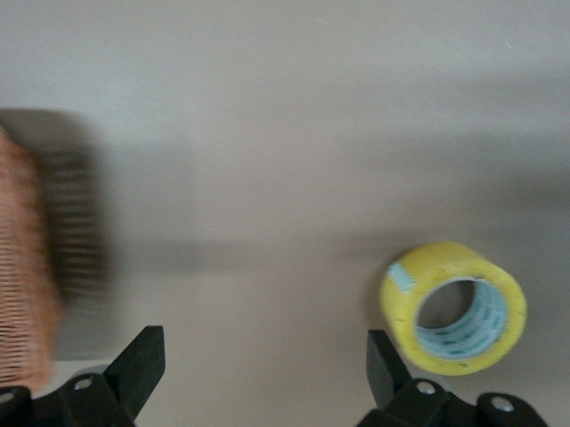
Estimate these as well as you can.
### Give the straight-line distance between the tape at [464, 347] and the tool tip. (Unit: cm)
23.6 centimetres

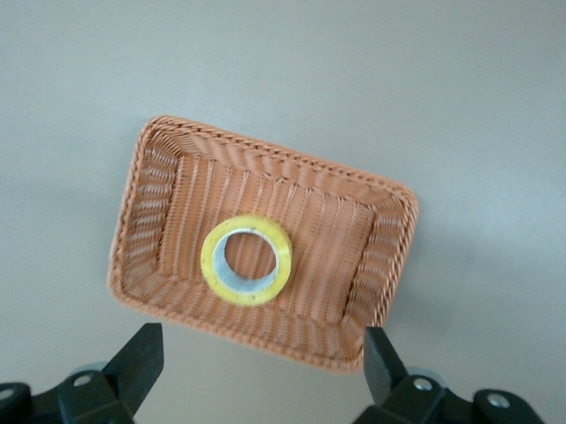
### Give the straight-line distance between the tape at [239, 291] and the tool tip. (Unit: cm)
27.2 centimetres

